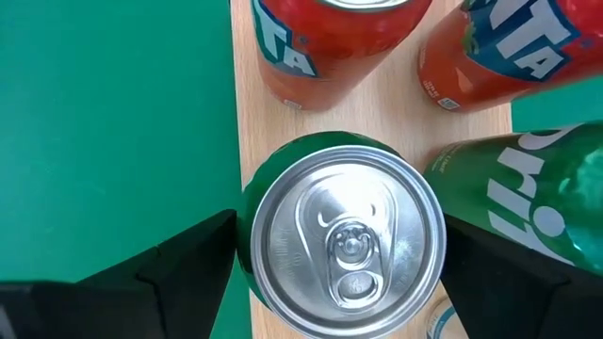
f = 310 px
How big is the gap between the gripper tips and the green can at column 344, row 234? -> 1.1in
